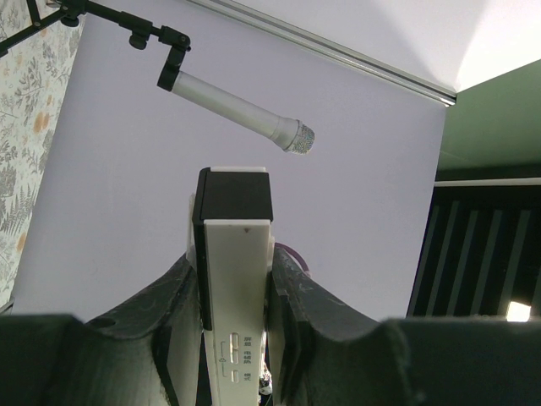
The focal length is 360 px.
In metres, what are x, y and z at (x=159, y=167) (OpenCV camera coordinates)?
(-0.250, -0.078, 0.799)

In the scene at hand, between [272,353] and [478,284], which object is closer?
[272,353]

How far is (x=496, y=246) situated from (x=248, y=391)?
135.46 inches

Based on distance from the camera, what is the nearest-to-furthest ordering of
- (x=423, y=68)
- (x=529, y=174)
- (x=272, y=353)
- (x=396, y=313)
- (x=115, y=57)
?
(x=272, y=353) < (x=115, y=57) < (x=423, y=68) < (x=396, y=313) < (x=529, y=174)

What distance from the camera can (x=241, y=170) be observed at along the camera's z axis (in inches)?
4.58

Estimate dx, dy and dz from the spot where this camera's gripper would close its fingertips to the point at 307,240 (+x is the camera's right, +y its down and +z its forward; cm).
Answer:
(10.3, 7.4, 76.7)

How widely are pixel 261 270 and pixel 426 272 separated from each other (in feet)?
10.06

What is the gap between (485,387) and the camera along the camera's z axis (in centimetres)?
3.2

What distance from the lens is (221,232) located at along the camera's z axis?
0.10m

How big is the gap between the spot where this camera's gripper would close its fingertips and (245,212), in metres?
0.05

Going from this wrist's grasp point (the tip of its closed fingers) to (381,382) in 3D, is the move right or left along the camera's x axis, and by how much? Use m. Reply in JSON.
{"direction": "right", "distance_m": 0.024}

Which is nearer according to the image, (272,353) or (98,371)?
(98,371)

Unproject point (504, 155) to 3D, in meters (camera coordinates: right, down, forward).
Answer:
(1.741, -0.356, 2.833)

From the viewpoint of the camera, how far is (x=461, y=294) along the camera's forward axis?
2971 mm

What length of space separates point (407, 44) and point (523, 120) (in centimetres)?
186.1

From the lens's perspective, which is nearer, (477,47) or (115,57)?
(115,57)

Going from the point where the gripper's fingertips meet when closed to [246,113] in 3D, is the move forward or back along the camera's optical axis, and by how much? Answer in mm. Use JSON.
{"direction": "forward", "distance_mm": 356}

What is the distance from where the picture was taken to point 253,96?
86.7 cm

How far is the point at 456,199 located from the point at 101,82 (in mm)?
2842

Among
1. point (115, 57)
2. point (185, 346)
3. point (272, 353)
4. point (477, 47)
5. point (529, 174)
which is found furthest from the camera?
point (529, 174)

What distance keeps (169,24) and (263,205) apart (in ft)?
2.74

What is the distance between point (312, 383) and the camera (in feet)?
0.19

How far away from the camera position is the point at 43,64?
1.812 ft

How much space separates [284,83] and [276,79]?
0.02 metres

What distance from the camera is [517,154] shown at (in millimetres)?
2784

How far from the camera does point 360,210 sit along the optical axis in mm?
962

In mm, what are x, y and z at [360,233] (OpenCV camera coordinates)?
(231, 81, 963)
